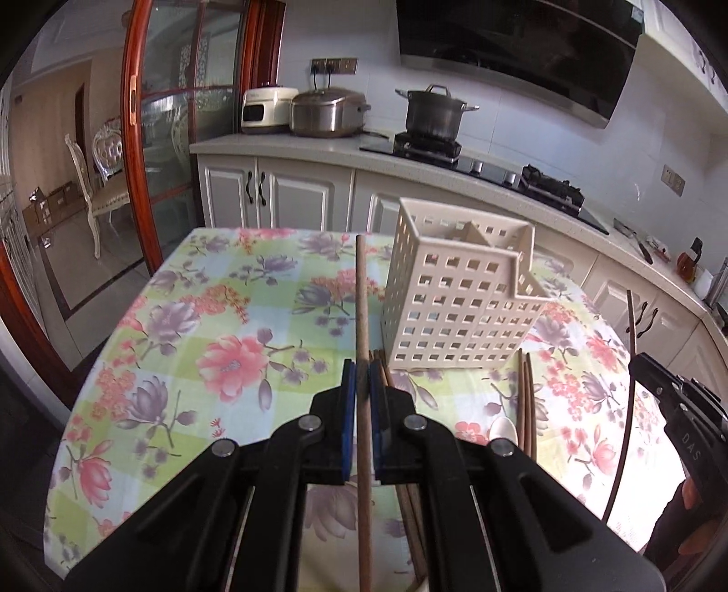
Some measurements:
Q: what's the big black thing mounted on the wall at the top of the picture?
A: it's a range hood.
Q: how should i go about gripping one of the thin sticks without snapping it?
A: close the jaws gently around the middle of it and keep it straight so it doesn't bend.
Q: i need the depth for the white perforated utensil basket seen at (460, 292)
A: 21 cm
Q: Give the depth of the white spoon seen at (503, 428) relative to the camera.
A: 23 cm
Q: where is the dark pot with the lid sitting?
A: it's on the left burner of the gas stove.
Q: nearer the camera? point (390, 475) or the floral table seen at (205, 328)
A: point (390, 475)
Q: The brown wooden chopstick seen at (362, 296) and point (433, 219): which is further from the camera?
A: point (433, 219)
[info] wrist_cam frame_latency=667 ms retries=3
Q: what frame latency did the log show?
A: the log showed a frame latency of 667 ms.
